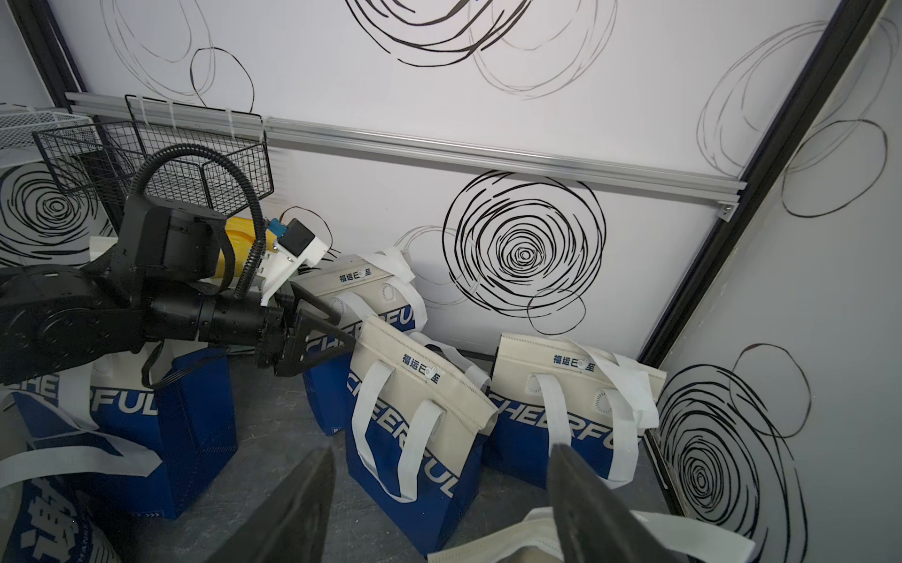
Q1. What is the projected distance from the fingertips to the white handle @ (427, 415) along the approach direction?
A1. Still 0.171 meters.

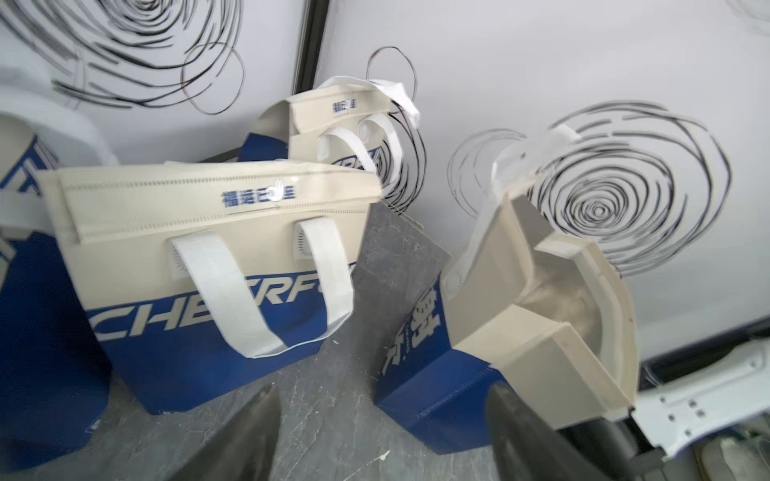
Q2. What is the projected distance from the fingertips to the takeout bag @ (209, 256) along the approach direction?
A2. Still 0.085 meters.

